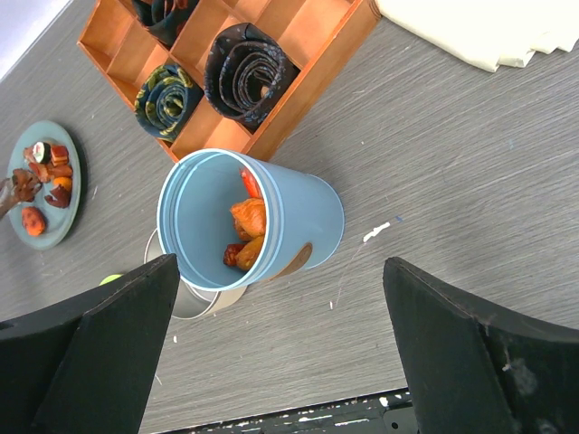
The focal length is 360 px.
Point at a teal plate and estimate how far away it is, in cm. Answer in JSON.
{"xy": [45, 130], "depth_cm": 59.7}
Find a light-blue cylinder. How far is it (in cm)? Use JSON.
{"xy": [304, 212], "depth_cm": 28.4}
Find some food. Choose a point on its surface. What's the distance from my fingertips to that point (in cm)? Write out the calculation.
Where the fingertips would meet: at (279, 263), depth ≈ 14.9 cm
Food: at (33, 219), depth ≈ 59.8 cm
Forward = object depth - fingertip depth = 59.8 - 14.9 = 44.9 cm
Right of the fingertips ≈ -42.6 cm
Down from the fingertips ≈ -2.1 cm
Straight-line distance = √(forward² + right² + down²) = √(44.9² + (-42.6)² + (-2.1)²) = 61.9 cm
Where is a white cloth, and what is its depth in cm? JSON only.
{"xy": [489, 33], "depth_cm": 29.4}
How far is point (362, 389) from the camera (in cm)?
36.2
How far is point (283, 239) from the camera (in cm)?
25.5
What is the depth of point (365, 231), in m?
0.362
